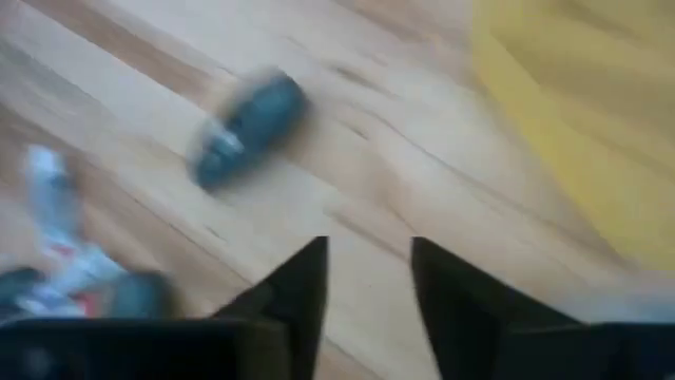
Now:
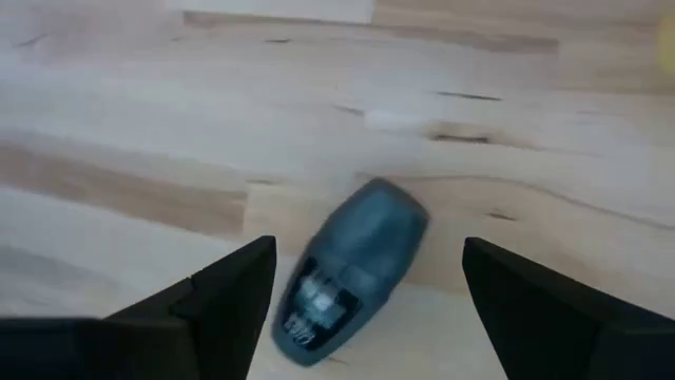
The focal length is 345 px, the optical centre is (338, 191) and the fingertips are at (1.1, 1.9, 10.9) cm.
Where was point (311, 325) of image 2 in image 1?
[220, 156]
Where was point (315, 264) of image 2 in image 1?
[240, 123]
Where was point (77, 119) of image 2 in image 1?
out of view
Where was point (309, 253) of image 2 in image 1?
[238, 115]
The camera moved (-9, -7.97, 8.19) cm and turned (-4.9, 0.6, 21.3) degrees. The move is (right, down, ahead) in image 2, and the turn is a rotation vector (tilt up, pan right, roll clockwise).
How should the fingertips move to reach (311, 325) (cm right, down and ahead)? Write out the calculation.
In image 1: (220, 156)
Lens distortion: small
Without the rotation = (220, 156) rotated by (4.9, -0.6, -21.3) degrees = (205, 173)
Disparity in y = 173 − 325 = -152 px
Pixels from centre = 173 − 191 = -18 px
Depth = (focal length × move down − pixels from centre × move ahead) / disparity = (345 × (-7.97) − (-18) × 8.19) / (-152) = (-2749.65 − (-147.42)) / (-152) = -2602.23 / (-152) = 17.1 cm
Right of the camera = (x − centre x) × depth / focal length = (311 − 338) × 17.1 / 345 = -1.3 cm
Down from the camera = (y − centre y) × depth / focal length = (325 − 191) × 17.1 / 345 = 6.6 cm
Offset = (right, down, depth) − fingertips = (-1.3, 6.6, 17.1) − (1.1, 1.9, 10.9) = (-2.4, 4.7, 6.2) cm
Is that point where the fingertips would close? no
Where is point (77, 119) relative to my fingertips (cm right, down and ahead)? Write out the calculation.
In image 1: out of view, so can't triangulate
Estimated depth ≈ 23.1 cm
Right of the camera ≈ -17.7 cm
Down from the camera ≈ -4.9 cm
Offset = (right, down, depth) − fingertips = (-17.7, -4.9, 23.1) − (1.1, 1.9, 10.9) = (-18.8, -6.8, 12.2) cm
Is that point where the fingertips would close? no
